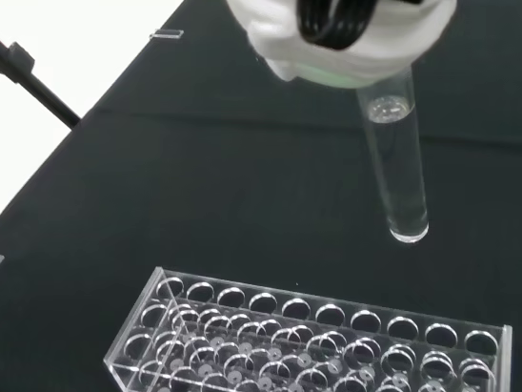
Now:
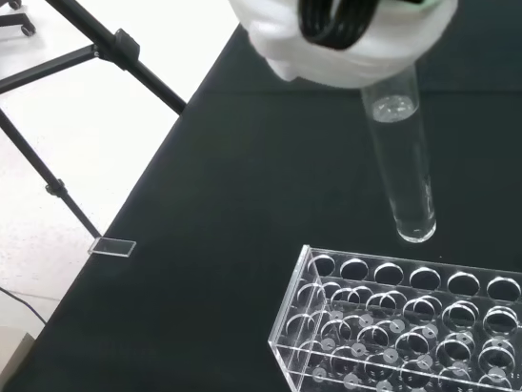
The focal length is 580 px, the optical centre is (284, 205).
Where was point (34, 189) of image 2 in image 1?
out of view
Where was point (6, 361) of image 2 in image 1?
out of view
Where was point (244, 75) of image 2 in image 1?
[141, 97]
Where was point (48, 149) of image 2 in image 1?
out of view
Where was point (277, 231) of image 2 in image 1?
[148, 252]
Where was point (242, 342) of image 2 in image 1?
[93, 362]
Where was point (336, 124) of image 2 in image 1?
[222, 152]
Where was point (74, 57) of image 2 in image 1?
out of view
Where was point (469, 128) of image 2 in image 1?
[341, 165]
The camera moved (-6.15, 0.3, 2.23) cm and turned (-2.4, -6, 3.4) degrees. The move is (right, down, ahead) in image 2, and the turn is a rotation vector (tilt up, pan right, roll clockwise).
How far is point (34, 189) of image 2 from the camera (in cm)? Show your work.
Match in image 1: out of view, so can't triangulate
Estimated depth: about 183.0 cm
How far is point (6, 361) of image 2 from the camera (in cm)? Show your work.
Match in image 1: out of view, so can't triangulate
Estimated depth: about 49.9 cm
